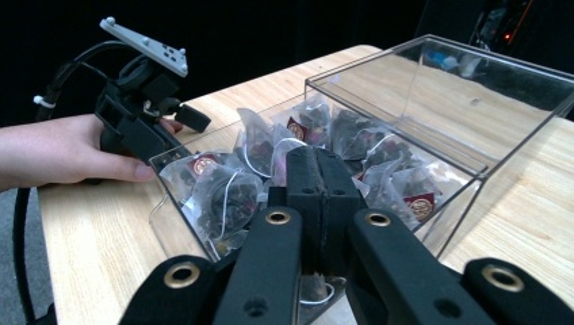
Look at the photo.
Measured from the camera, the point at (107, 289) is 23.1 cm away.
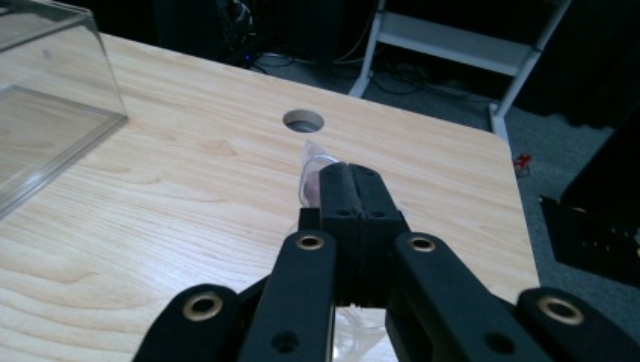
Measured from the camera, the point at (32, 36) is 24.0 cm away.
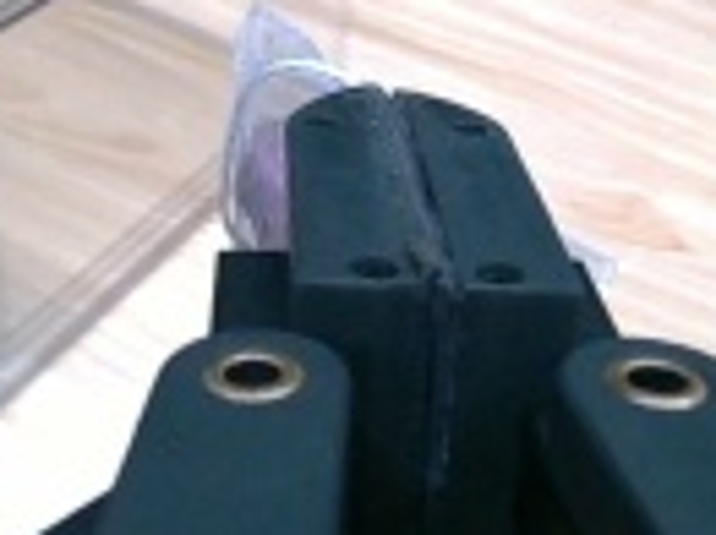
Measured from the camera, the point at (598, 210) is 39.4 cm away.
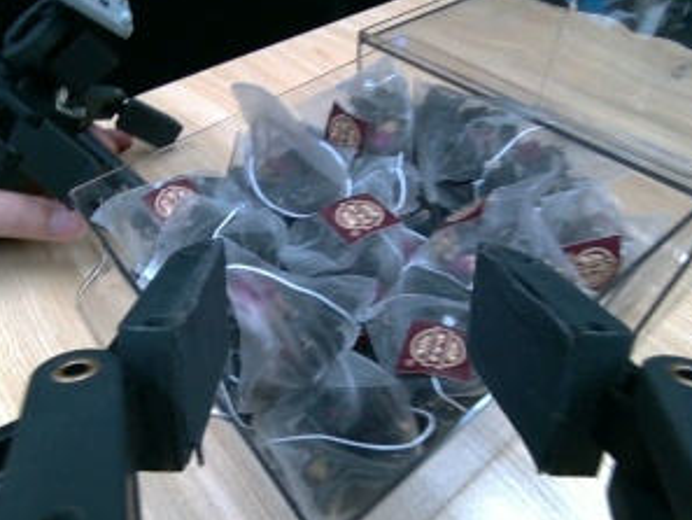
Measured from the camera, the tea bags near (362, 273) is 16.1 cm away.
